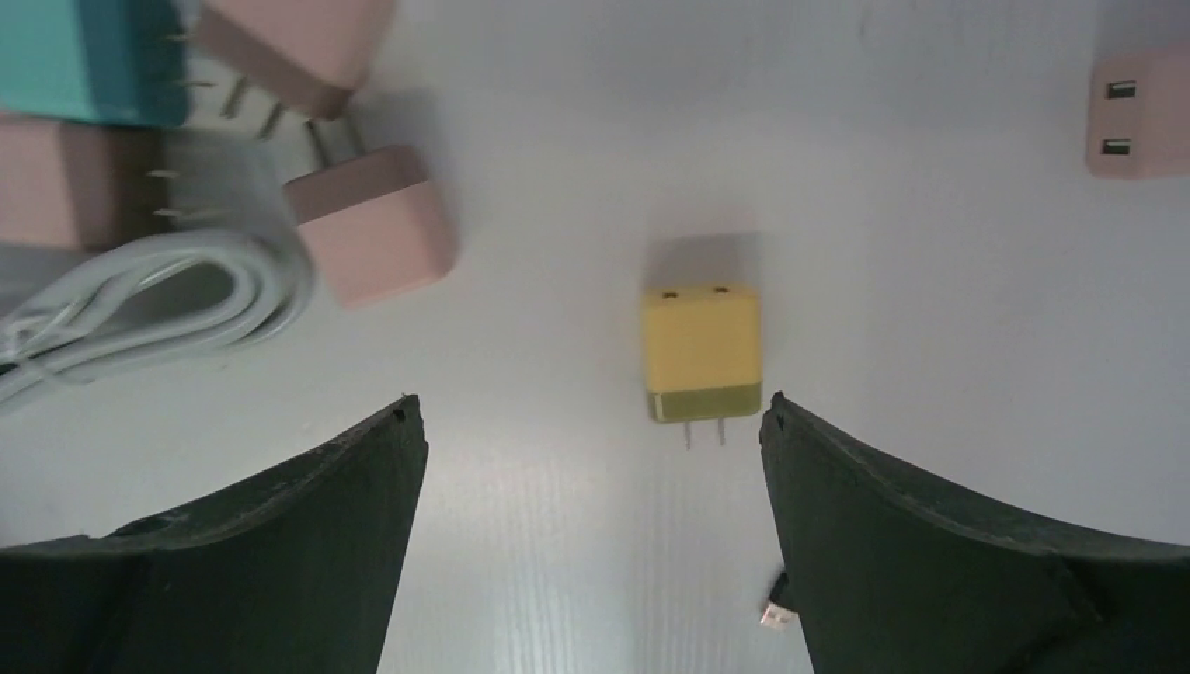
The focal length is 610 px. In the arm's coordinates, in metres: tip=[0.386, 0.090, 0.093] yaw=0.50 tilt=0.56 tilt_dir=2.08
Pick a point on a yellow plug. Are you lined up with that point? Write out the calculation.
Yellow plug: at (705, 364)
Going straight down, the gripper lands at: (595, 309)
Offset right in the picture: about 0.037 m
Offset up in the picture: about -0.011 m
Picture right, in the arm's axes = (cos(yaw), sin(yaw)) = (cos(0.50), sin(0.50)) = (0.878, 0.479)
Picture up, in the arm's axes = (-sin(yaw), cos(yaw)) = (-0.479, 0.878)
Move = offset right * picture right + offset up * picture up = 0.037 * (0.878, 0.479) + (-0.011) * (-0.479, 0.878) = (0.038, 0.008) m
New position = tip + move = (0.386, 0.090) + (0.038, 0.008) = (0.424, 0.098) m
Length of the move = sqrt(0.038^2 + 0.008^2) = 0.039 m
Lined up (within 0.02 m)? 0.039 >= 0.02, so no
